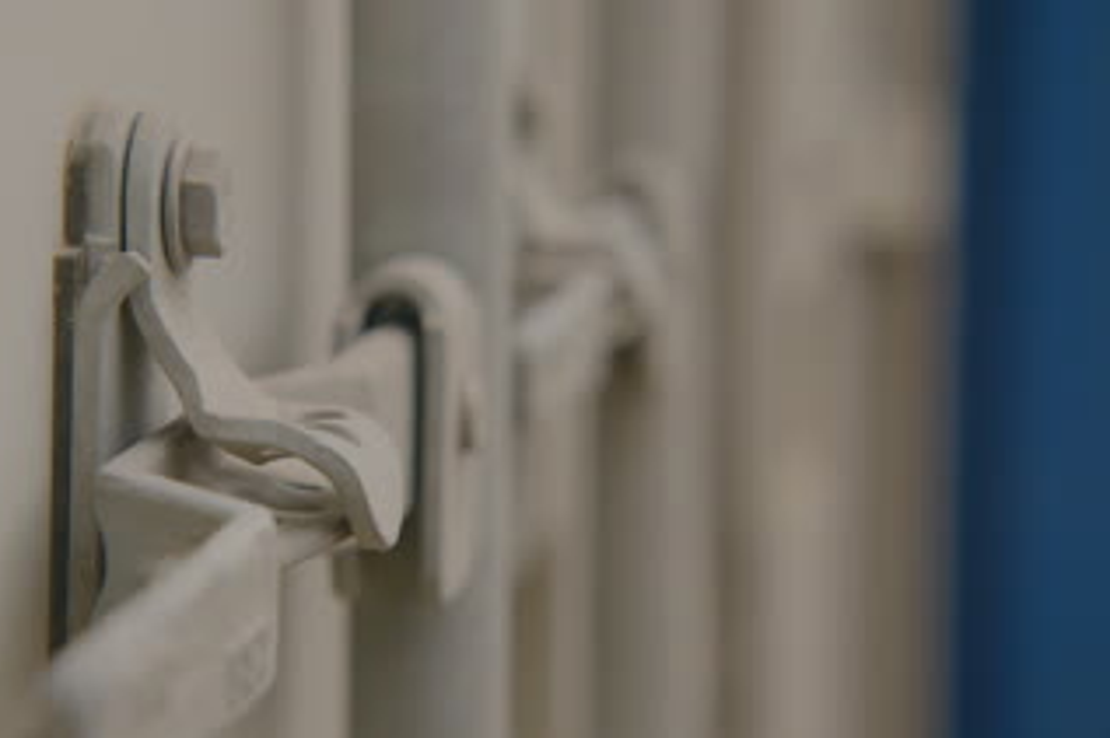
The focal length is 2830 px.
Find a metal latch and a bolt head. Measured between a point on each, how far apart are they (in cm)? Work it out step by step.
Metal latch: pixel (215, 480), depth ≈ 54.1 cm
Bolt head: pixel (204, 204), depth ≈ 52.8 cm
Gap in the image plane ≈ 5.2 cm
Depth gap = 54.1 - 52.8 = 1.3 cm
Total distance = √(gap in the image plane² + depth gap²) = √(5.2² + 1.3²) = 5.4 cm
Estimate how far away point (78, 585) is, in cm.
52.4
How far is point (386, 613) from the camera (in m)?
0.651
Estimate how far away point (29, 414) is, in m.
0.517
